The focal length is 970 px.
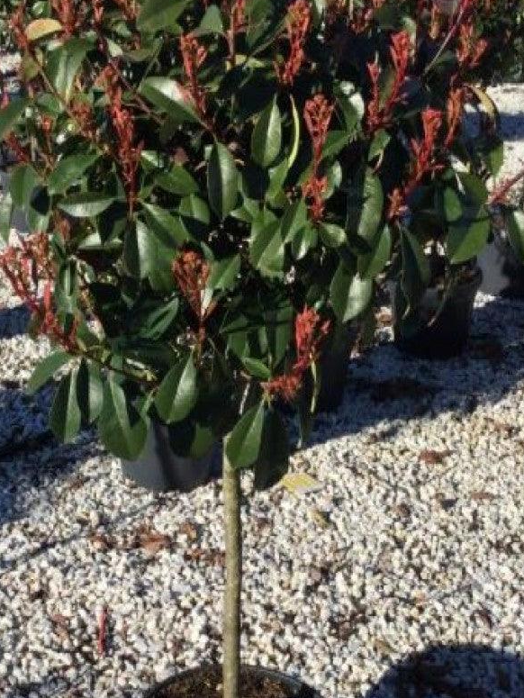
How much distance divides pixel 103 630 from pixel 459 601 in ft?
4.64

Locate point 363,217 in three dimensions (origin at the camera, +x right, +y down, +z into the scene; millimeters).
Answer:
(190, -246, 1842)

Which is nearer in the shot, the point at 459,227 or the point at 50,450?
the point at 459,227

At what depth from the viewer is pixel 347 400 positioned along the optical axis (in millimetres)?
5377

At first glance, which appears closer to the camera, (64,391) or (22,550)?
(64,391)

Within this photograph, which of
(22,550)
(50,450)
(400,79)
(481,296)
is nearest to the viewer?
(400,79)

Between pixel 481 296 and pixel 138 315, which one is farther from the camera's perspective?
pixel 481 296

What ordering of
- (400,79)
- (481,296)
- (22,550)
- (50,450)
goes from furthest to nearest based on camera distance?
(481,296) > (50,450) > (22,550) > (400,79)

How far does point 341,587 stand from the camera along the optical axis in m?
3.89

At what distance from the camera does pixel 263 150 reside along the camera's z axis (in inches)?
72.8

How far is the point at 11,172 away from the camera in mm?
2025

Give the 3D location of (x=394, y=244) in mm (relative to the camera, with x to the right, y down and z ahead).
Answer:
(262, -206, 1942)

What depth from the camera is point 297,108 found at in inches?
74.3

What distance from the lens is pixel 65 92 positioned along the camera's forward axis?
6.32 feet

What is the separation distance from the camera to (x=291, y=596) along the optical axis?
3.82 metres

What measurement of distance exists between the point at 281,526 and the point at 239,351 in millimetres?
2448

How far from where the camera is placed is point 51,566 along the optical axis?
3.93 meters

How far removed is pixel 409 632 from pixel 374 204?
2.31 meters

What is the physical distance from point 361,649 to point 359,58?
2315 millimetres

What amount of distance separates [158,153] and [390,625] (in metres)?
2.38

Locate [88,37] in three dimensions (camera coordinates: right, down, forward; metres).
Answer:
(-0.35, -0.63, 1.97)

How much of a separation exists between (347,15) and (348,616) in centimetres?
236

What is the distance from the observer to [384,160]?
1.94 m
